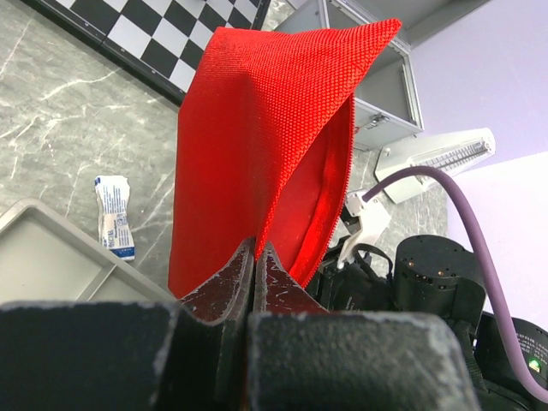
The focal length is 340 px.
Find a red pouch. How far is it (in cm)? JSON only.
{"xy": [265, 139], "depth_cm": 12.0}
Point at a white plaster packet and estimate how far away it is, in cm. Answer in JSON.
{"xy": [111, 187], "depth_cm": 32.4}
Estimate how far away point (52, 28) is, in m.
0.325
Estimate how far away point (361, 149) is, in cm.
65.7
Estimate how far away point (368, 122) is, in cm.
52.6
